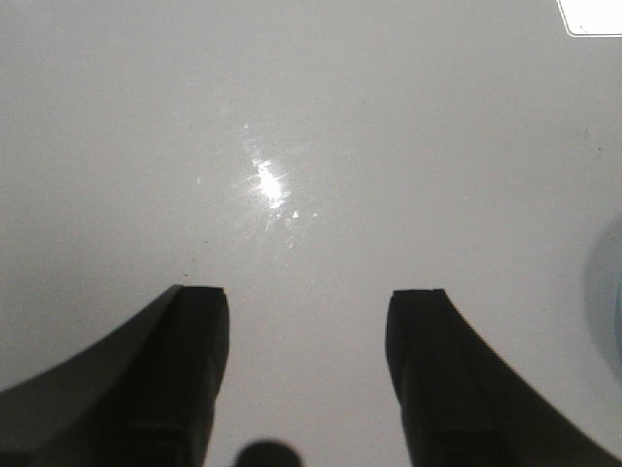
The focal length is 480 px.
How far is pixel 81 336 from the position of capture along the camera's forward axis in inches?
13.16

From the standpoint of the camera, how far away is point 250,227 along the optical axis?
36.9cm

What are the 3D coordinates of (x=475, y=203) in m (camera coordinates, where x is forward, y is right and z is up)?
(0.377, 0.129, 0.006)

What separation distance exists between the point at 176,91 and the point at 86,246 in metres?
0.16

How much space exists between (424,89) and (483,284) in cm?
18.2

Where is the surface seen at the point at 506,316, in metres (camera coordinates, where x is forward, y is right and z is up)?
(0.338, 0.137, -0.074)

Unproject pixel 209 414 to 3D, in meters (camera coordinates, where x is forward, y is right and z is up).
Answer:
(0.094, -0.020, -0.040)

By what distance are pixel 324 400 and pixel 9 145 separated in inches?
13.00

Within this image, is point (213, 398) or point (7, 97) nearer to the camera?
point (213, 398)

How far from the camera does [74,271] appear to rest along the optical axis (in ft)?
1.17

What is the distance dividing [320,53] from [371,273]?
0.22m

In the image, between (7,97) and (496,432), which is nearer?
(496,432)

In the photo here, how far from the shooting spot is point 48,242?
0.36 meters

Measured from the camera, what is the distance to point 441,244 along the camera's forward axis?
36.2cm

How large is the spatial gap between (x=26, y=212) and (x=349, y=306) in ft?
0.86

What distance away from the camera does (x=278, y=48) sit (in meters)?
0.45

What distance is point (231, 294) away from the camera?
34.6 cm

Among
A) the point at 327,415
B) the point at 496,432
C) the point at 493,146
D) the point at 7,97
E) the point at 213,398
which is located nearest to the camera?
the point at 496,432

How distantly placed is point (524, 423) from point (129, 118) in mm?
408

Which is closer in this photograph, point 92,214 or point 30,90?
point 92,214

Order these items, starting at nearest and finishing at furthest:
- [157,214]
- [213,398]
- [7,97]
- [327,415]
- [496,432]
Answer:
[496,432]
[213,398]
[327,415]
[157,214]
[7,97]

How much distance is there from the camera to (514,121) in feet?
1.35

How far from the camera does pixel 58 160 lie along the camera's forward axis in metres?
0.40
